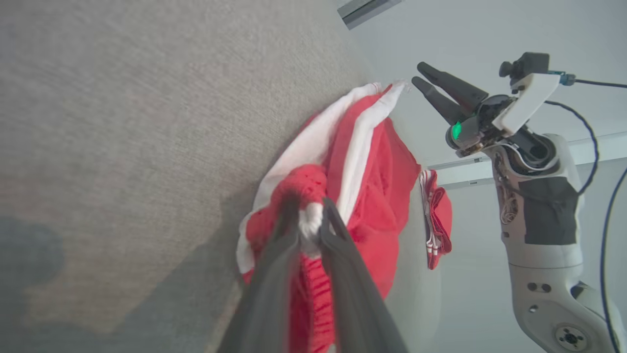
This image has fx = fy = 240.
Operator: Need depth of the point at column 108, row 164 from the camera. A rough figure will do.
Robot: 9 cm.
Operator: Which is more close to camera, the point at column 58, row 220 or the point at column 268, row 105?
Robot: The point at column 58, row 220.
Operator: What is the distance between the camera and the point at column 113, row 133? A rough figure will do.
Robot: 9 cm.
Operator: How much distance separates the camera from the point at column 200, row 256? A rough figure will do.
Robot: 12 cm.
